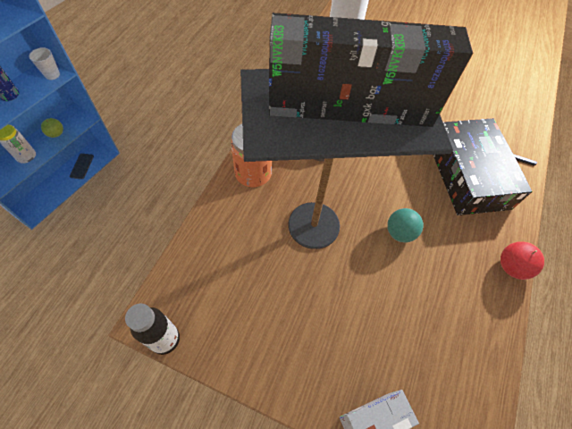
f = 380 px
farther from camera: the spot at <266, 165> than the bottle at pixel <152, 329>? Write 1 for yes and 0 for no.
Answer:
1
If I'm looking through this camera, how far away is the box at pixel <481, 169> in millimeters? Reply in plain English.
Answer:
About 656 mm from the camera.
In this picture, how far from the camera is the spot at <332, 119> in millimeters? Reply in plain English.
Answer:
About 403 mm.
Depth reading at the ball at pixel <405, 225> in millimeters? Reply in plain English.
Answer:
About 608 mm from the camera.
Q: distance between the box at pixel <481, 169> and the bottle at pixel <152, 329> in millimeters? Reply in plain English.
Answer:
About 573 mm.
